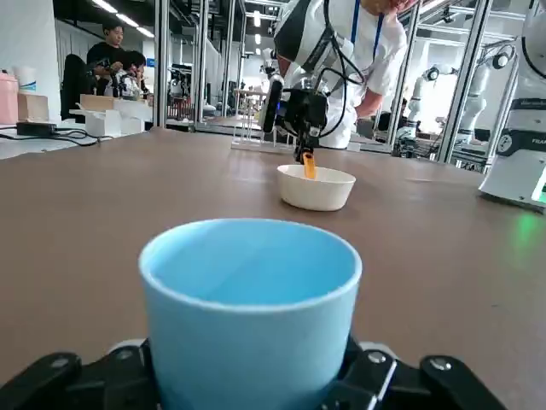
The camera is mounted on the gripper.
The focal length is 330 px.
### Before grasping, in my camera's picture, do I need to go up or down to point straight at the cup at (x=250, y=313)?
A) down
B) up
B

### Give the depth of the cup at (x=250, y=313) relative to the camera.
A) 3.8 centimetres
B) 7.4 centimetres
B

